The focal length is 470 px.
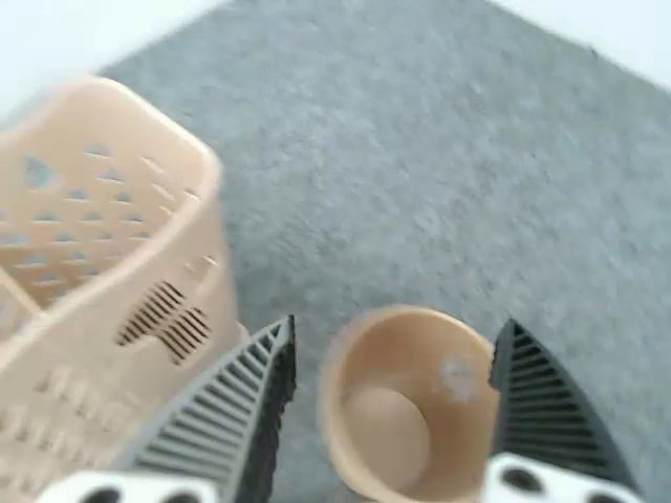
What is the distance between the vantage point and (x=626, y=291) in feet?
1.11

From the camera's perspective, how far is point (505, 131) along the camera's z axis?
0.42m

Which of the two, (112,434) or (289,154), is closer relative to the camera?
(112,434)

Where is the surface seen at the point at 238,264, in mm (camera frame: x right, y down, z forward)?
(-66, 8, 326)

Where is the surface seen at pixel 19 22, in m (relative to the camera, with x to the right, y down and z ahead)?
(-0.233, -0.171, 0.349)

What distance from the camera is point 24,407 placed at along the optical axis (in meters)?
0.14

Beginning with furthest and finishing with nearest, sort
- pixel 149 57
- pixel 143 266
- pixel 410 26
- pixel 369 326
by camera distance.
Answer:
1. pixel 410 26
2. pixel 149 57
3. pixel 369 326
4. pixel 143 266

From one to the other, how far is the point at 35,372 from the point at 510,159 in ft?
1.21

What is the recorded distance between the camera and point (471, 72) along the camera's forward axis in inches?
17.97

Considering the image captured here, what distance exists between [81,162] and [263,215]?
0.16 m

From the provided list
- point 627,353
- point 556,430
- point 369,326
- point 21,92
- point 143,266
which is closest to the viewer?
point 556,430

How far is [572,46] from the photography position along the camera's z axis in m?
0.49

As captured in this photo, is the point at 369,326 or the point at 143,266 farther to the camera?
the point at 369,326

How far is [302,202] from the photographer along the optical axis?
1.178 feet

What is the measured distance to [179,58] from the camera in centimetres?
43.8

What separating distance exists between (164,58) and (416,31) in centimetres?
25.0

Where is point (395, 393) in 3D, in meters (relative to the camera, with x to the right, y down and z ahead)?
(0.038, 0.085, 0.287)

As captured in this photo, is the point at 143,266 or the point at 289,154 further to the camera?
the point at 289,154

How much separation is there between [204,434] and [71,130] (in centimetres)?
14.8

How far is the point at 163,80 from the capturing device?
1.380ft

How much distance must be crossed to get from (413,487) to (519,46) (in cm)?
43.2

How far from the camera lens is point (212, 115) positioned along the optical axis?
401mm

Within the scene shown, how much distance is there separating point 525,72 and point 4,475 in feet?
1.62
